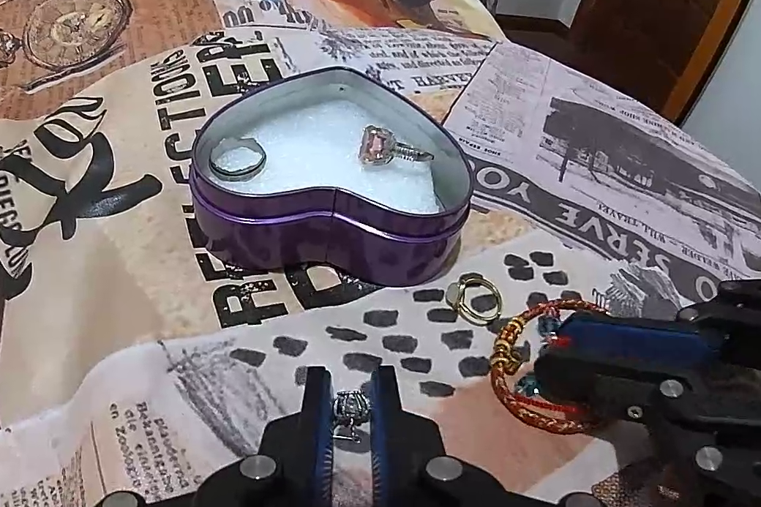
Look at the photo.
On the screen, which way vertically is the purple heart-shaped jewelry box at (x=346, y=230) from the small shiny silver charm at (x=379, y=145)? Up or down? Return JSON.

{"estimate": "down"}

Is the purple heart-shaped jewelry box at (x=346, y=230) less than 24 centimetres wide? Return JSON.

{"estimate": true}

